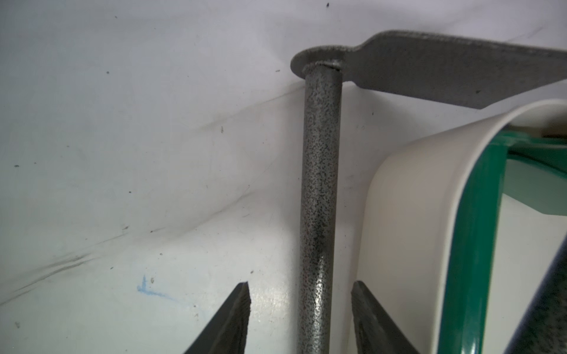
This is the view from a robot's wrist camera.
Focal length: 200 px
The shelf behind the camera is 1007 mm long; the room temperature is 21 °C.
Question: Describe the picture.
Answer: A speckled grey metal tool with a flat blade-like end lies on a white marbled surface beside a white and green container, with dark gripper fingertips at the bottom edge.

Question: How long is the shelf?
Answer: The shelf is 1007 mm long.

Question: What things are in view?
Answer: There is a speckled grey metal tool, a white and green container, part of another speckled grey piece, two dark gripper fingertips and a white marbled surface.

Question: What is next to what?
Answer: The speckled grey tool is on the white marbled surface, next to the white and green container.

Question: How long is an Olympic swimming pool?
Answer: 50 metres

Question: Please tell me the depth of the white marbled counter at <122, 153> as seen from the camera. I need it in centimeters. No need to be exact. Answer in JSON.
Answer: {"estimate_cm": 12}

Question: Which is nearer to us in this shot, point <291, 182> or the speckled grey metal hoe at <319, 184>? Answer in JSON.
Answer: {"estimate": "speckled grey metal hoe at <319, 184>"}

